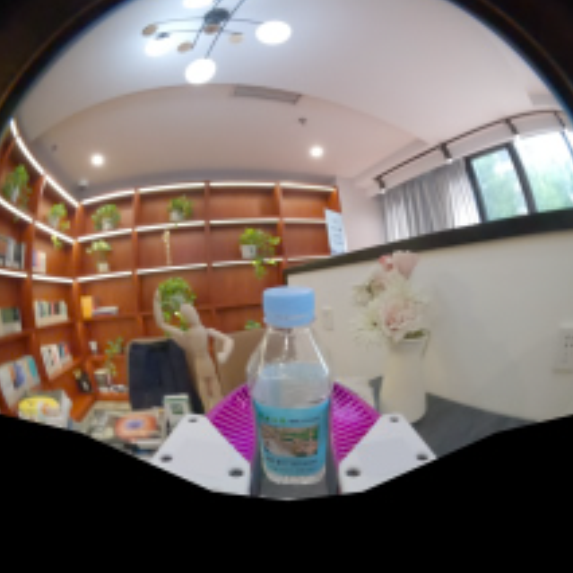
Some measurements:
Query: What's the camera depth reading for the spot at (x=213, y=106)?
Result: Around 1.25 m.
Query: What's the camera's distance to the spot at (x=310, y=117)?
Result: Roughly 1.53 m from the viewpoint.
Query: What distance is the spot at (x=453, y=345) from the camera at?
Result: The depth is 0.45 m.
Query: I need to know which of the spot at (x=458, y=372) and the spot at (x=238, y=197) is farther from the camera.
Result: The more distant is the spot at (x=238, y=197).
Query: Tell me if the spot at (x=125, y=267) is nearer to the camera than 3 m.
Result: Yes
